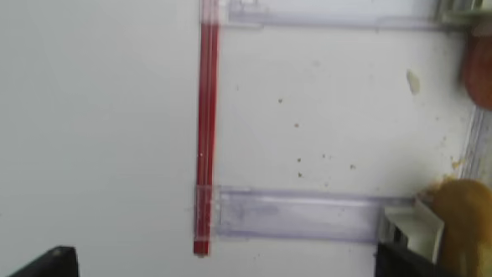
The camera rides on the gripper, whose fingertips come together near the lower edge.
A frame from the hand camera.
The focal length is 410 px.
Input: Please estimate how far the red strip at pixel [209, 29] lies ahead of the gripper tips along its pointing axis. Answer in metres.
Output: 0.156
Input: you need to point at the red strip - up or down in your camera picture?
Output: up
Input: what sideways move puts the gripper in line with the red strip in metres?
Output: 0.008 to the left
